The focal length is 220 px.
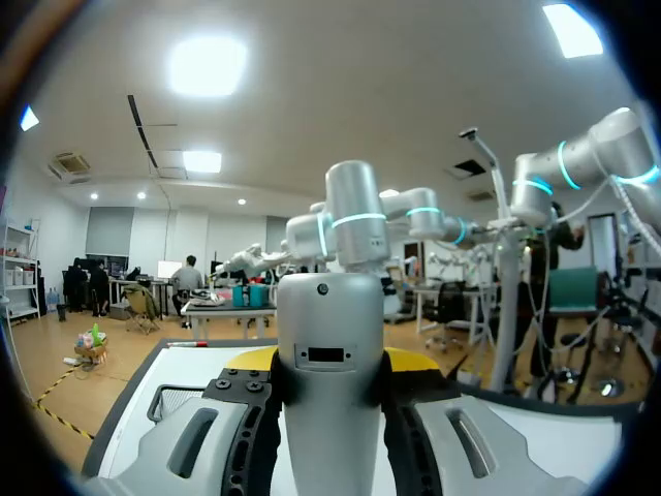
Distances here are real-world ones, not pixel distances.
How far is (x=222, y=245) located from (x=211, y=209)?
908 millimetres

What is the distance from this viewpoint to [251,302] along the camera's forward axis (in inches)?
60.20

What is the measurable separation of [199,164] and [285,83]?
2041mm

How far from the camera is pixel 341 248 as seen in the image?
377 mm

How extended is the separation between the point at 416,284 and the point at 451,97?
3776 millimetres

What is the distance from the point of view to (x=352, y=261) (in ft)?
1.188

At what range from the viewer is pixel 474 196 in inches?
153.46

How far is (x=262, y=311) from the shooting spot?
1.474 meters

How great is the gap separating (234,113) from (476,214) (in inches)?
194.76

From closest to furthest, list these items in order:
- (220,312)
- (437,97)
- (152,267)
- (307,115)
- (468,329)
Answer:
(220,312), (437,97), (307,115), (468,329), (152,267)

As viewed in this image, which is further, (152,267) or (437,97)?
(152,267)

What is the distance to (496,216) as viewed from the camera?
3.693 metres

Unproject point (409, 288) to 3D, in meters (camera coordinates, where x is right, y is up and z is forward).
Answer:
(1.529, -0.687, 4.348)

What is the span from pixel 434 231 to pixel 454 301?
7.307ft

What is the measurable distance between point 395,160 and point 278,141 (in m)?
1.661

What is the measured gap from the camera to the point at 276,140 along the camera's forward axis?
2.413 m

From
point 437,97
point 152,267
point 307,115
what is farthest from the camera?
point 152,267

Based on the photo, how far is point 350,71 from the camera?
53.65 inches

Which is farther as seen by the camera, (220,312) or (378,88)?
(378,88)

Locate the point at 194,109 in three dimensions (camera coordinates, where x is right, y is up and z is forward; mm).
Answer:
(-1478, 1537, 1541)

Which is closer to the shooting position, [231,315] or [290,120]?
[231,315]

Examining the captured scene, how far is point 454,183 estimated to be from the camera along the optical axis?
3.429m

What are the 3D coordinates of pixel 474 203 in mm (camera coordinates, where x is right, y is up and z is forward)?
(3206, 1222, 4235)
